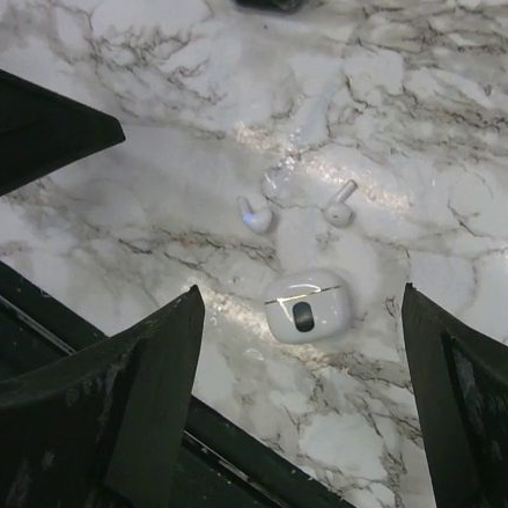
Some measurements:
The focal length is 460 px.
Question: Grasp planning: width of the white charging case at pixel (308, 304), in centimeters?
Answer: 5.4

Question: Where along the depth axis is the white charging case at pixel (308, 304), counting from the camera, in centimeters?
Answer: 28.1

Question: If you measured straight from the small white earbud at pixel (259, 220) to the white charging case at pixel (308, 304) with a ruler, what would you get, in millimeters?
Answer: 68

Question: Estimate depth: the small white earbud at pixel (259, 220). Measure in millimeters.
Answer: 307

